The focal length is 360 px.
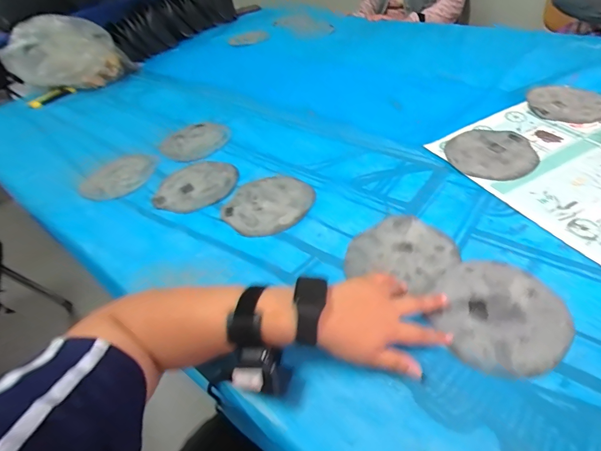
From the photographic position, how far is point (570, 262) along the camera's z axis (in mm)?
421

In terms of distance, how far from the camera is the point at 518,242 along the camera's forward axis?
0.461 meters

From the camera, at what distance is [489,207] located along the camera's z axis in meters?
0.512

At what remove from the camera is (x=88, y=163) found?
0.821 m

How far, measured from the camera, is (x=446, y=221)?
1.670 ft

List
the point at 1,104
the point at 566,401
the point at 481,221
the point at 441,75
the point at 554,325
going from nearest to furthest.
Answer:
the point at 566,401, the point at 554,325, the point at 481,221, the point at 441,75, the point at 1,104

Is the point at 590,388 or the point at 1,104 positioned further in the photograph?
the point at 1,104

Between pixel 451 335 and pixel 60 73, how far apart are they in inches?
46.06

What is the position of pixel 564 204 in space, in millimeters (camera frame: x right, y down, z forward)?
(389, -31, 488)

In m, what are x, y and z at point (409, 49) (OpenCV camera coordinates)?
(0.331, -0.530, 1.041)

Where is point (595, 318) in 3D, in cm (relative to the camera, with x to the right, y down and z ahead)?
(32.5, 10.3, 36.1)

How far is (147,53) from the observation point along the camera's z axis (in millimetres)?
1445

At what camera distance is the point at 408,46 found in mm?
1061

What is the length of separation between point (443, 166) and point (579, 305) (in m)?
0.308

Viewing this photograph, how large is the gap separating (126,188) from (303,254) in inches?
17.23

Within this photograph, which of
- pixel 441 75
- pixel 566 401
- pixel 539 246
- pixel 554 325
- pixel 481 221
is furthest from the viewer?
pixel 441 75

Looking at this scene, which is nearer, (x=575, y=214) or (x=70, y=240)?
(x=575, y=214)

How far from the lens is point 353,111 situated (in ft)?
2.697

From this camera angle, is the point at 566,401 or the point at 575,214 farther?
the point at 575,214

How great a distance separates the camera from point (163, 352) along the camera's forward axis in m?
0.384

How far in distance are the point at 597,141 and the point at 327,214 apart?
0.499 metres

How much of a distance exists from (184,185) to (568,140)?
0.713 metres

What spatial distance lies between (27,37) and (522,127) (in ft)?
3.881
